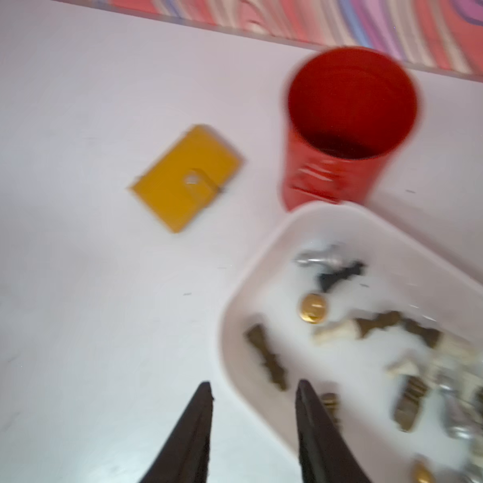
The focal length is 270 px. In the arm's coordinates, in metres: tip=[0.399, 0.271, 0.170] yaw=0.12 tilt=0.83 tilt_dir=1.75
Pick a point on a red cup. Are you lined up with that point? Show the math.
Red cup: at (353, 104)
Spot straight below the gripper: (268, 369)
Offset right in the picture ≈ 0.076 m
Offset up in the picture ≈ 0.197 m
Picture right, in the arm's axes = (cos(yaw), sin(yaw)) = (cos(0.12), sin(0.12)) = (0.993, 0.120)
Picture up, in the arm's axes = (-sin(yaw), cos(yaw)) = (-0.120, 0.993)
Move = offset right · picture right + offset up · picture up = 0.076 · (0.993, 0.120) + 0.197 · (-0.120, 0.993) = (0.052, 0.205) m
Target = tip + move = (0.399, 0.271) + (0.052, 0.205) = (0.451, 0.476) m
Distance to move = √(0.052² + 0.205²) = 0.211 m
Lined up (within 0.02 m)? 0.211 ≥ 0.02, so no
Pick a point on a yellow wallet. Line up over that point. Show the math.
Yellow wallet: at (178, 186)
Spot straight below the gripper: (268, 369)
Offset right in the picture ≈ -0.096 m
Offset up in the picture ≈ 0.170 m
Picture right, in the arm's axes = (cos(yaw), sin(yaw)) = (cos(0.12), sin(0.12)) = (0.993, 0.120)
Picture up, in the arm's axes = (-sin(yaw), cos(yaw)) = (-0.120, 0.993)
Move = offset right · picture right + offset up · picture up = -0.096 · (0.993, 0.120) + 0.170 · (-0.120, 0.993) = (-0.116, 0.157) m
Target = tip + move = (0.399, 0.271) + (-0.116, 0.157) = (0.283, 0.428) m
Distance to move = √((-0.116)² + 0.157²) = 0.195 m
Already lined up (within 0.02 m)? 0.195 ≥ 0.02, so no
